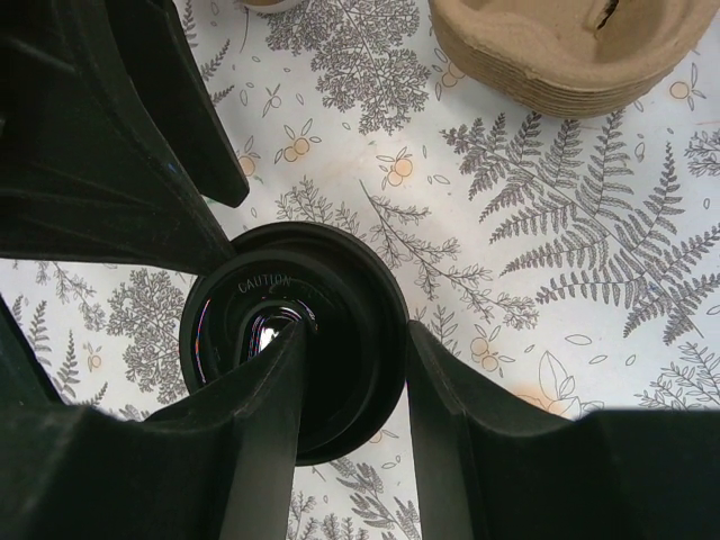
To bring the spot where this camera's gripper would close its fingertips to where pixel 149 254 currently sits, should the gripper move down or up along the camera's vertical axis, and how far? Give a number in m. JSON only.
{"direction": "up", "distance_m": 0.026}

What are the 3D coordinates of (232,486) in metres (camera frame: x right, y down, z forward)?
(-0.018, 0.029, 0.061)

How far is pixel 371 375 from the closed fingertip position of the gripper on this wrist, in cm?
1.6

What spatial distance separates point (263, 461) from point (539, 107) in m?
0.175

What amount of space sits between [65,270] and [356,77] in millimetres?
227

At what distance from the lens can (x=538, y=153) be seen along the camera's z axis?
229mm

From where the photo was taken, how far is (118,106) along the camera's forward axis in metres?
0.105

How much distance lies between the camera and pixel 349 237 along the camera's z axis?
15.4 cm

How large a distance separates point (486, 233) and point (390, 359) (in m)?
0.115

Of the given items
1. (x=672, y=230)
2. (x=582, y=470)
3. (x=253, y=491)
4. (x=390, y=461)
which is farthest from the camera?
(x=390, y=461)

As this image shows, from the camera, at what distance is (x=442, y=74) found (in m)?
0.239

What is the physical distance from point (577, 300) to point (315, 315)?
0.149m

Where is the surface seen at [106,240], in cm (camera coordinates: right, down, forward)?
(-8.2, -1.1, 14.1)

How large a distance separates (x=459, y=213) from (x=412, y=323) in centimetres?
11.5

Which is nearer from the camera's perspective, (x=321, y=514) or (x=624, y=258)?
(x=624, y=258)

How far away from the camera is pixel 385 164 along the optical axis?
0.246 meters

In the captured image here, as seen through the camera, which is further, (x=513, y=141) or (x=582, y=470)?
(x=513, y=141)

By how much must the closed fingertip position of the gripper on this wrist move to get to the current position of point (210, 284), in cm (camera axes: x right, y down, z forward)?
(-5.0, -1.6, 0.2)

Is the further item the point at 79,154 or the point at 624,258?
the point at 624,258

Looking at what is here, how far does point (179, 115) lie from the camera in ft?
0.543

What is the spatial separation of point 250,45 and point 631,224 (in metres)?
0.235

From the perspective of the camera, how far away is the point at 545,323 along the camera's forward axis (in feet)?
0.749

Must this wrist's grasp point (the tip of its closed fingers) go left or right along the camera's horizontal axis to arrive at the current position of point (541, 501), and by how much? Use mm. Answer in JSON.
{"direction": "right", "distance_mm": 20}

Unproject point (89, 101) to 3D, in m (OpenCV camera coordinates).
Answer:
(-0.067, -0.042, 0.107)

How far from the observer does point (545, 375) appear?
0.228 meters

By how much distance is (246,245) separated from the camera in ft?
0.525

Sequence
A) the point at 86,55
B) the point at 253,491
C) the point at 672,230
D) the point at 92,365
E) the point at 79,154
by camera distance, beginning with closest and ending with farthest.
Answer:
the point at 253,491, the point at 86,55, the point at 79,154, the point at 672,230, the point at 92,365
